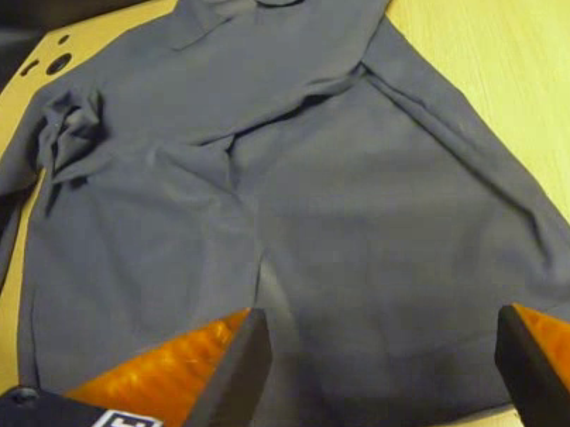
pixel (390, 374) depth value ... 0.26 m
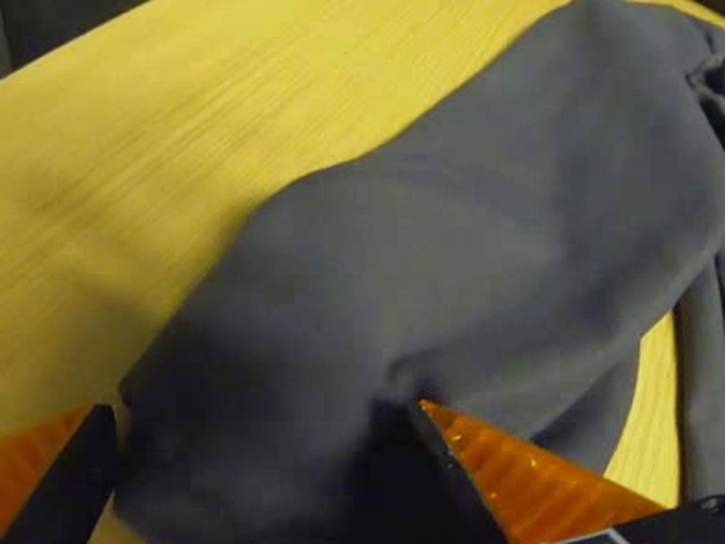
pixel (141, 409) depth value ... 0.15 m
